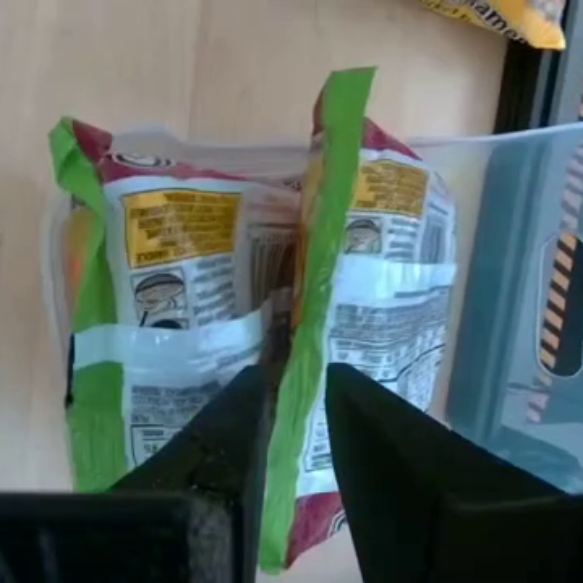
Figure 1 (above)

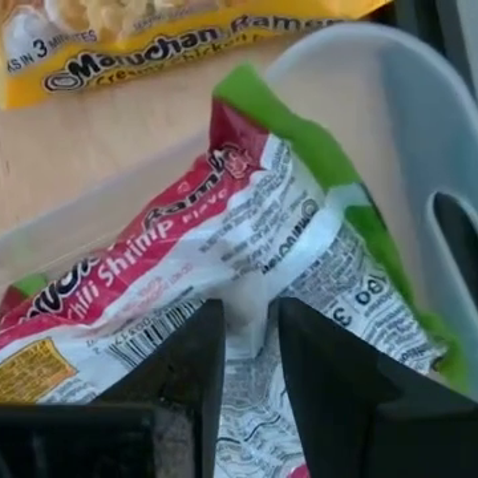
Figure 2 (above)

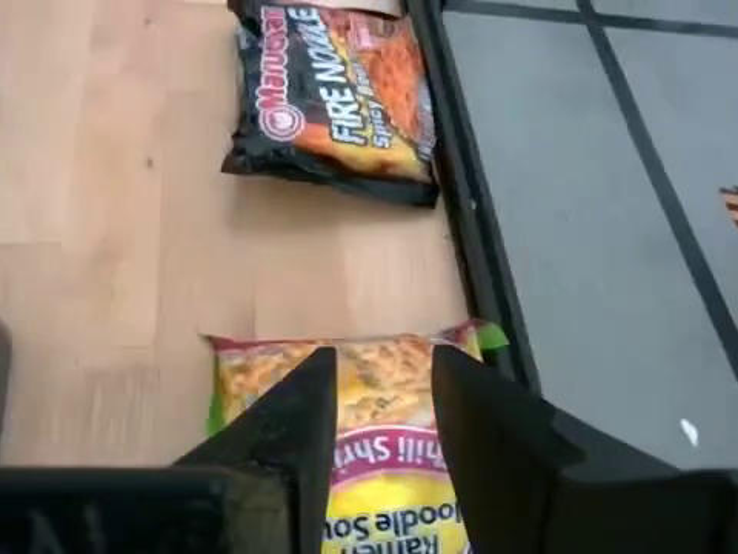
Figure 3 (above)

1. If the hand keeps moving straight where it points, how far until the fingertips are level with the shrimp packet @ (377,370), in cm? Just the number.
8.5
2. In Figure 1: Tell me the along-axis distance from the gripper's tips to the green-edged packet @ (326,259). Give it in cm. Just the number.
1.7
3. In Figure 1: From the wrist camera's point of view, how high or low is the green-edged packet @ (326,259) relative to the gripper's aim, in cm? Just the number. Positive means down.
-2.2
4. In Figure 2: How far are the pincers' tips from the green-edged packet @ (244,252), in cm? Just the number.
1.9
